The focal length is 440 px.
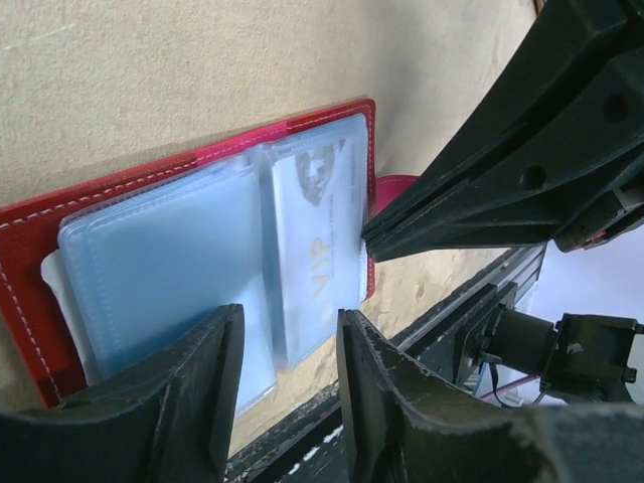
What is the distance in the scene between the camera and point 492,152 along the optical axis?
0.16m

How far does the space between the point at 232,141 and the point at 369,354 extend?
8.2cm

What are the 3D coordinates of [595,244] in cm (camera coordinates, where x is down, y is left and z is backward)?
(0.1, -11.6, -18.6)

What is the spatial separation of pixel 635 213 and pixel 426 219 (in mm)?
75

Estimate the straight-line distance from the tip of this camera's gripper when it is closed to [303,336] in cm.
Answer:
3.9

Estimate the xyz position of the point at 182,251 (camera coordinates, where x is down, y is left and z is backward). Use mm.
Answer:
(3, 42, -128)

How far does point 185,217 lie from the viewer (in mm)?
127

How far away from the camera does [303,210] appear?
16.4 cm

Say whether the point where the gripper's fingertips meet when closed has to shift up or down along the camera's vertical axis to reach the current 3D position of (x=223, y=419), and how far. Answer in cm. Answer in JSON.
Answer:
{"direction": "down", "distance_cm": 2.1}

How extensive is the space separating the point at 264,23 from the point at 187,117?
0.04 metres

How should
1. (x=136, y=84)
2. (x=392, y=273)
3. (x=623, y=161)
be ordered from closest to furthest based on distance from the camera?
1. (x=136, y=84)
2. (x=623, y=161)
3. (x=392, y=273)

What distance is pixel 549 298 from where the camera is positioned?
0.74 metres

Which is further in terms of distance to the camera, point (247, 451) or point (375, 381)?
point (247, 451)

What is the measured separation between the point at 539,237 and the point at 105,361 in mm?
174

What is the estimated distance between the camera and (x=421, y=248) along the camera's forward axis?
0.19 meters

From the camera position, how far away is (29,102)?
93 millimetres

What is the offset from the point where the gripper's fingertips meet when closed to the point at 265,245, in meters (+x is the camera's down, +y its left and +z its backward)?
(-0.024, 0.010, -0.008)

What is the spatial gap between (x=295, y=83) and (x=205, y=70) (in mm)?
41

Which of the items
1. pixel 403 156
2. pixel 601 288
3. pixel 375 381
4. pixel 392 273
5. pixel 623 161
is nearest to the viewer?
pixel 375 381

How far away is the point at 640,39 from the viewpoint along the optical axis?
11.9 centimetres

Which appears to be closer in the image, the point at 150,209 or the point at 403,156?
the point at 150,209

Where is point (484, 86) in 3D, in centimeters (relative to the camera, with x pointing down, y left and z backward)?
(-11.3, -11.8, -31.7)

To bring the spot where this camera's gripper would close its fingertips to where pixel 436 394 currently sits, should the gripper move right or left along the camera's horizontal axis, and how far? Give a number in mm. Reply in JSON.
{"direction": "right", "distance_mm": 31}

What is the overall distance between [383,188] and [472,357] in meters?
0.29

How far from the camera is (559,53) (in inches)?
5.10

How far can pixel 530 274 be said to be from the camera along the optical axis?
68.0cm

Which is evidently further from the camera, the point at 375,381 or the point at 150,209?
the point at 150,209
